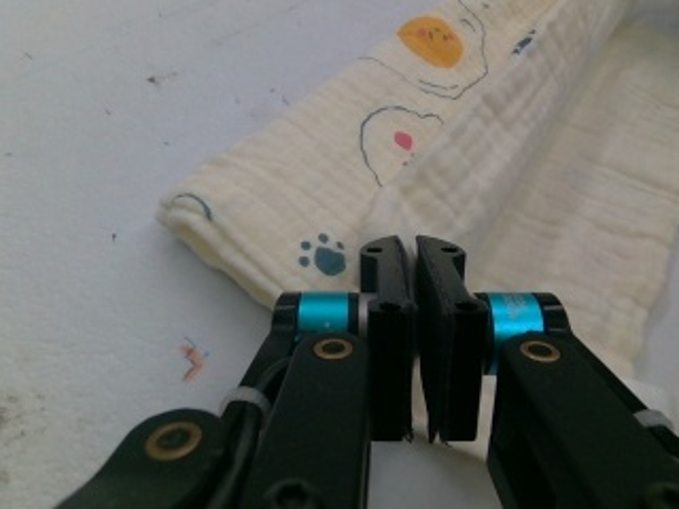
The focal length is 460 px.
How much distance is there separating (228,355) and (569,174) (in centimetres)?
15.8

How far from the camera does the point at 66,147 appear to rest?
18.0cm

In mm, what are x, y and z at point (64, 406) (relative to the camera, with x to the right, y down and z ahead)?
(-72, 40, 124)

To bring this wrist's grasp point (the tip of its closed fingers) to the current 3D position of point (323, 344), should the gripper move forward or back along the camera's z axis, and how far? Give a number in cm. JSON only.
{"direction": "back", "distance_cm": 4.0}

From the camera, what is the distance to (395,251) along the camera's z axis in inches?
4.17

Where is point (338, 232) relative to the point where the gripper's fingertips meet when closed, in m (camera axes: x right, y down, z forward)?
(-0.016, -0.015, 0.039)

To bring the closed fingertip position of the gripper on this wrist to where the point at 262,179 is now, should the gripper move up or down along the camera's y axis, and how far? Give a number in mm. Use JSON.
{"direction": "up", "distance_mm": 34}

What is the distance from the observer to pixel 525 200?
0.183 meters

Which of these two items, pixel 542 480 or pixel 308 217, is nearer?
pixel 542 480

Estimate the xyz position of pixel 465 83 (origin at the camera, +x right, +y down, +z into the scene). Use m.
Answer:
(0.063, -0.085, 0.226)

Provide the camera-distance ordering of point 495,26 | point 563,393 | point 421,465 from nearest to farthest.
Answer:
point 563,393 < point 421,465 < point 495,26

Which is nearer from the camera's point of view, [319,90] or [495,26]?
[319,90]

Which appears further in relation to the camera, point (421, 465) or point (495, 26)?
point (495, 26)

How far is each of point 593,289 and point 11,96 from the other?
24.1 centimetres

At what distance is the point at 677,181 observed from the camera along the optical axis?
0.650ft

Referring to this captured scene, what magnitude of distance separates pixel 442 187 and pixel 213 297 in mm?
85

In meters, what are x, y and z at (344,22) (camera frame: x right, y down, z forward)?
(0.003, -0.129, 0.255)

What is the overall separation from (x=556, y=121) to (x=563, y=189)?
47 millimetres

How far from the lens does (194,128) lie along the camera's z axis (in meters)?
0.193

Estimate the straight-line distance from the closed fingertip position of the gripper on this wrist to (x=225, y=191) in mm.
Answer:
72

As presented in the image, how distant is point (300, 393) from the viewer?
61mm

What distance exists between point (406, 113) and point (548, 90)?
6.7 centimetres

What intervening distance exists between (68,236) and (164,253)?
3.2 centimetres

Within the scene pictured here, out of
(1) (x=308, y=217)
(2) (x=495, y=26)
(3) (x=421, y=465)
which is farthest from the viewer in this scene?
(2) (x=495, y=26)

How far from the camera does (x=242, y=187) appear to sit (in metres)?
0.157

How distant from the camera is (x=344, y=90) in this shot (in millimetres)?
209

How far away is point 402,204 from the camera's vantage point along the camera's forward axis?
143 millimetres
